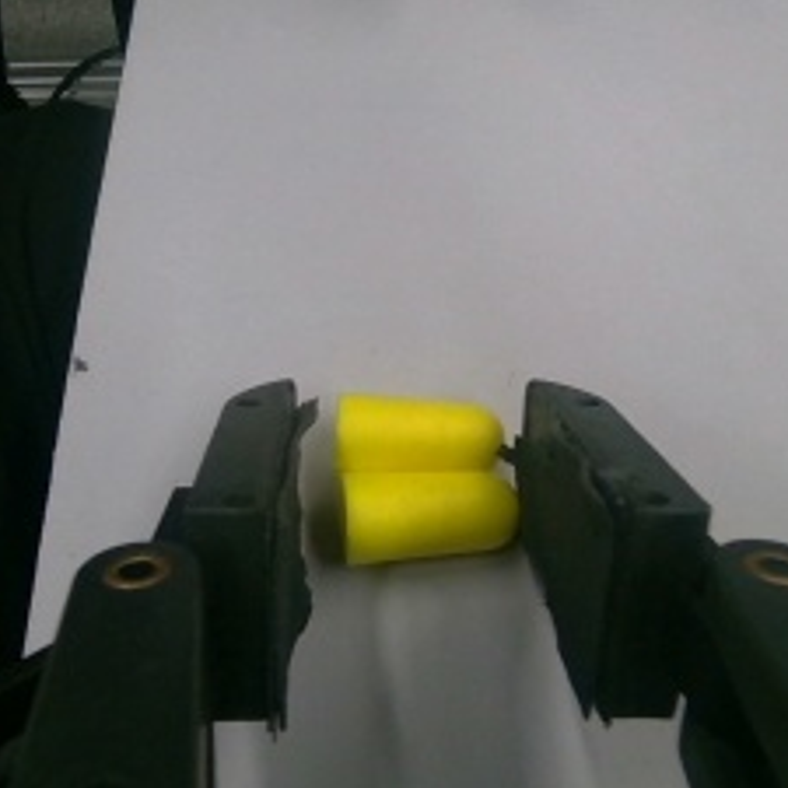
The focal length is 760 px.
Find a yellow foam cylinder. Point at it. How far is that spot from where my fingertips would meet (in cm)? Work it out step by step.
Where the fingertips would meet: pixel (405, 440), depth ≈ 11.2 cm
Yellow foam cylinder: pixel (425, 513), depth ≈ 10.2 cm
Forward = object depth − fingertip depth = 10.2 − 11.2 = -1.0 cm
Right of the fingertips ≈ 0.2 cm
Down from the fingertips ≈ 0.9 cm
Straight-line distance = √(forward² + right² + down²) = √((-1.0)² + 0.2² + 0.9²) = 1.4 cm
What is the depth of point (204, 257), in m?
0.137
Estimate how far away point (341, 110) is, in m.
0.158
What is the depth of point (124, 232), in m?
0.140
